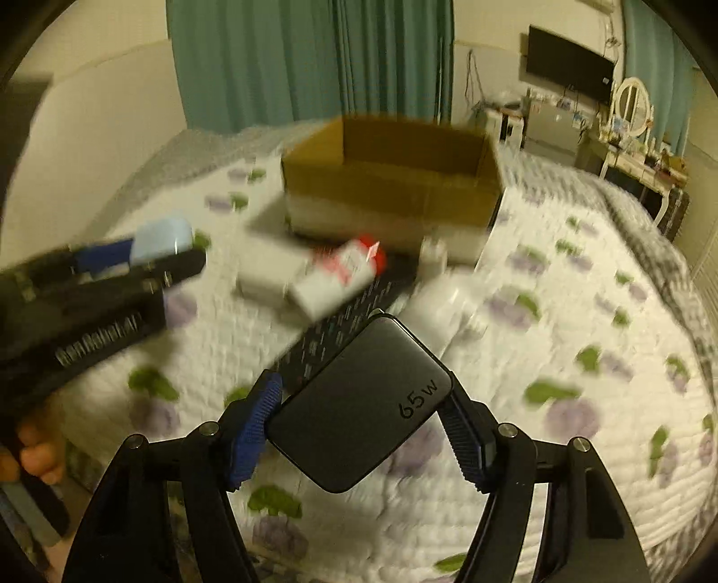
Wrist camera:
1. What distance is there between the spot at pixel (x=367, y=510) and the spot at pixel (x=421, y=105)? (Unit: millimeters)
2488 mm
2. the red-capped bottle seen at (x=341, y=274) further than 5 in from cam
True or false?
true
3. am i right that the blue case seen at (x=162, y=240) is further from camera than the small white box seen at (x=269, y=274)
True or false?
false
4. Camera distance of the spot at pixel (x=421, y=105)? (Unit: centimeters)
183 cm
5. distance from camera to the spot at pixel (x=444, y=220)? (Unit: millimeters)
246 mm
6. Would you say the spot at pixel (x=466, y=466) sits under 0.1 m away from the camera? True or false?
true
